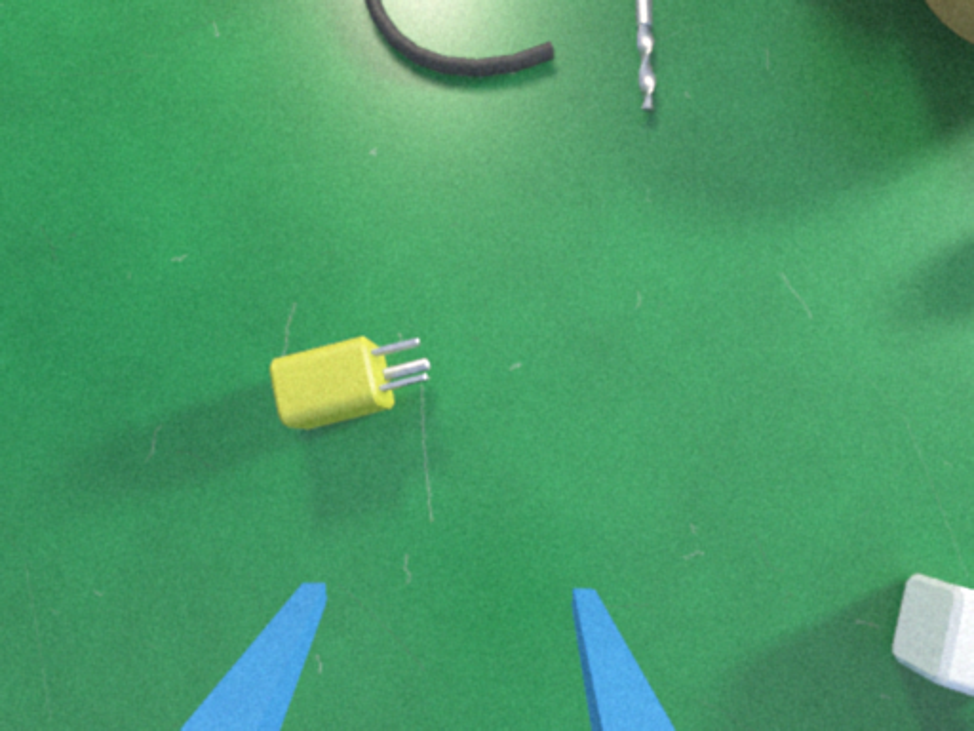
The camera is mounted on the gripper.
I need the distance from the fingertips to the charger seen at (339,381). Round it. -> roughly 8 cm
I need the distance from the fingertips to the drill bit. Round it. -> roughly 21 cm
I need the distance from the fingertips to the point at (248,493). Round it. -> roughly 11 cm
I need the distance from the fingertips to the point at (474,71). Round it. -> roughly 19 cm
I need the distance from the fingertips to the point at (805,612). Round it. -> roughly 13 cm
